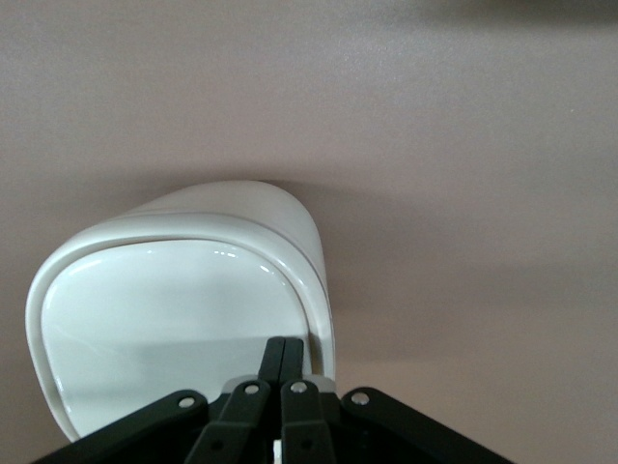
- Could you estimate how far point 567,317 is from the camera (centimeters)? Tell me briefly.
- 28.0cm from the camera.
- How much distance separates the camera from point 162,278 (centimeters)? Tell me briefly.
- About 13.6cm from the camera.
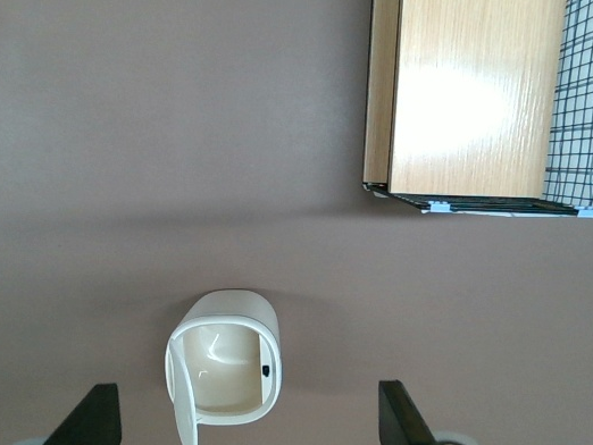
- Could you estimate how far point 489,421 is from the camera (centimeters)? Tell me briefly.
- 64.7cm from the camera.
- How much distance separates the camera from point 533,250 (centimeters)? Tell me briefly.
- About 60.9cm from the camera.
